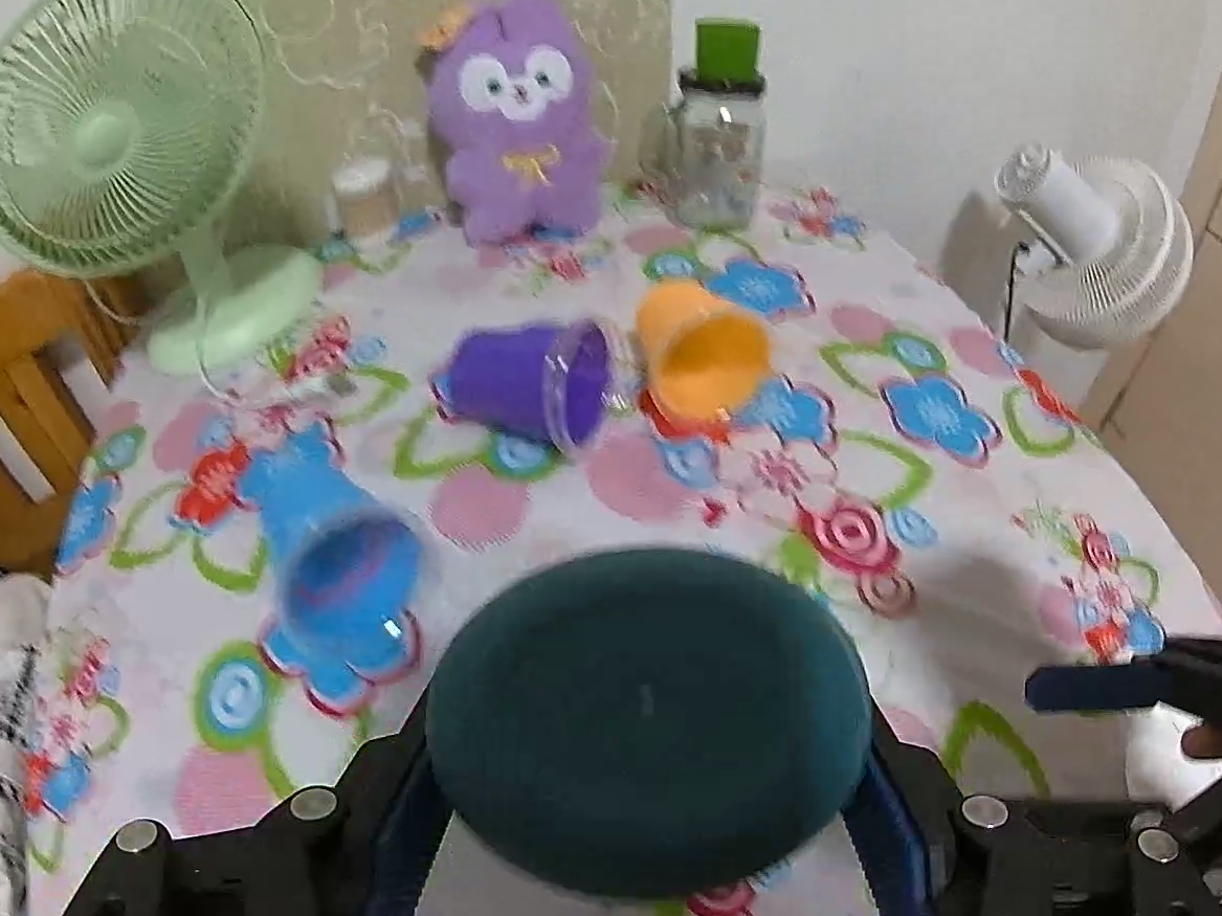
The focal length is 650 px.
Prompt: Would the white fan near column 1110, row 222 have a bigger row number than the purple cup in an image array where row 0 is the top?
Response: no

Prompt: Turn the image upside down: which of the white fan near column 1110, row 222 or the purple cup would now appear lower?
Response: the white fan

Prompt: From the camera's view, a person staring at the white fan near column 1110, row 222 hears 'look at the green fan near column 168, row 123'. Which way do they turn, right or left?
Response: left

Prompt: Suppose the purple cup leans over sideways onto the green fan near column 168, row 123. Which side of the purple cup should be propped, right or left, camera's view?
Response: left

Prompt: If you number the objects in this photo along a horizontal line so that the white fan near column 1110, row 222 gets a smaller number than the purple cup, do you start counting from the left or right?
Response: right

